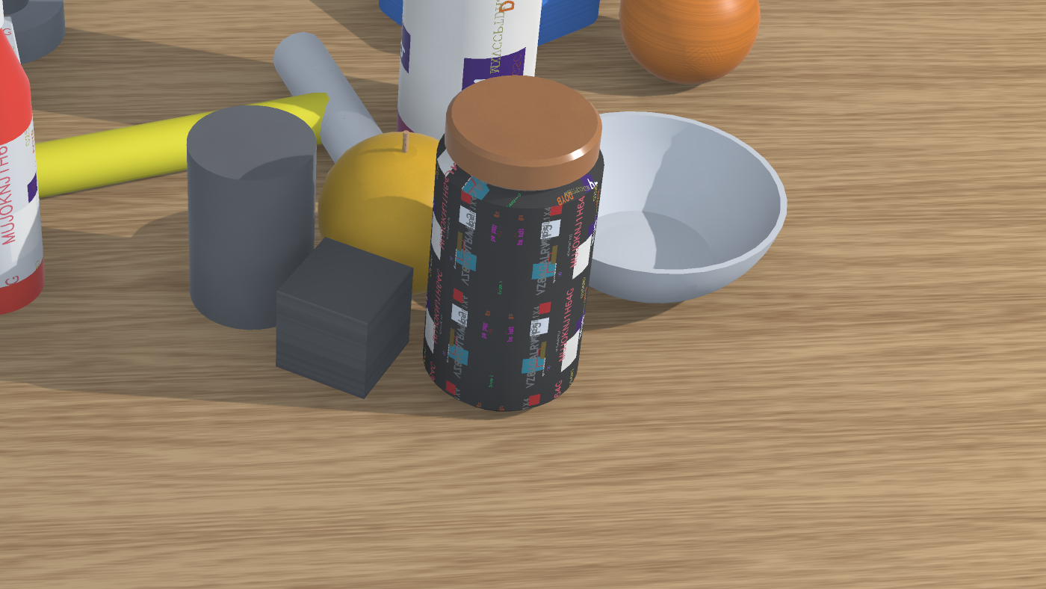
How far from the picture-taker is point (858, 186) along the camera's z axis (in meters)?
1.05

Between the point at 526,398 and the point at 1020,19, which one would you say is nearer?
the point at 526,398

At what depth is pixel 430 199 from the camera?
35.99 inches

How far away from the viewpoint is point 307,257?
0.91 meters

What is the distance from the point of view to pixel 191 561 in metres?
0.82

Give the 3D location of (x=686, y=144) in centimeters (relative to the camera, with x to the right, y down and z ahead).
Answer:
(7.7, -7.1, 101.1)

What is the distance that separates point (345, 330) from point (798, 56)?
365 millimetres

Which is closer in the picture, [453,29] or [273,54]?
[453,29]

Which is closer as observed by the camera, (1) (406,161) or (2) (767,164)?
(1) (406,161)

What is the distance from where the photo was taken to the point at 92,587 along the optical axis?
80.9 centimetres

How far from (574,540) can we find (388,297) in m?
0.13

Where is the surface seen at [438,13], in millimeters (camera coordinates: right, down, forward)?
(-39, -129, 979)

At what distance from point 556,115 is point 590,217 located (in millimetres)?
43

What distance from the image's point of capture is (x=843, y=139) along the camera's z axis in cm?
108.1

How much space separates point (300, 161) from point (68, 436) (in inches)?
5.82

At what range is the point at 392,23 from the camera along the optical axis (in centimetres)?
113.0

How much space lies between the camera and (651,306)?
0.96 m
